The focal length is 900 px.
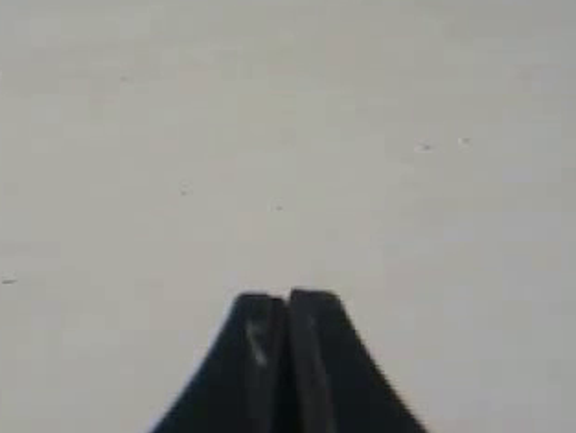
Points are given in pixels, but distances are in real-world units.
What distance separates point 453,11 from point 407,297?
22.0cm

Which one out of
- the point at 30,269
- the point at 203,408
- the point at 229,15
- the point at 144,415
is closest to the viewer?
the point at 203,408

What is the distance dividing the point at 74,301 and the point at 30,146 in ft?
0.367

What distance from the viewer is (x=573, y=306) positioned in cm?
34.0

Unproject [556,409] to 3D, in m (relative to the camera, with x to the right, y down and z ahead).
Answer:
(0.088, 0.063, 0.309)

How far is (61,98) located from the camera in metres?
0.471

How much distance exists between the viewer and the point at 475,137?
1.375 feet

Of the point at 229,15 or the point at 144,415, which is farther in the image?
the point at 229,15

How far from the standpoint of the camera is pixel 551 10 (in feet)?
1.641

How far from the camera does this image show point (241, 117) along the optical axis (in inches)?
17.57

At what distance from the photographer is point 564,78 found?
17.67 inches

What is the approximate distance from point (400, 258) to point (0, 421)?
0.518ft

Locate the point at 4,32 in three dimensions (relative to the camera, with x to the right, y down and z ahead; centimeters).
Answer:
(-16.7, -10.8, 52.7)

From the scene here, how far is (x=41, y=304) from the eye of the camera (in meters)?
0.362

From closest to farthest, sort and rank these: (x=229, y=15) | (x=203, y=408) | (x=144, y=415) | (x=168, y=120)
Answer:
(x=203, y=408), (x=144, y=415), (x=168, y=120), (x=229, y=15)

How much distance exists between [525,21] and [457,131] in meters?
0.111

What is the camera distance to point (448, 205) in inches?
15.18

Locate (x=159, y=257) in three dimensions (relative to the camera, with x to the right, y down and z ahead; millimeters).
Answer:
(-53, 16, 377)

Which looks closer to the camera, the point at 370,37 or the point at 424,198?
the point at 424,198

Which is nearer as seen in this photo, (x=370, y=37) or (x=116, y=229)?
(x=116, y=229)

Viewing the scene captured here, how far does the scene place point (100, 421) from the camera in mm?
320

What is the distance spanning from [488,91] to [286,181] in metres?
0.117

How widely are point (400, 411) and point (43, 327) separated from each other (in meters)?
0.285
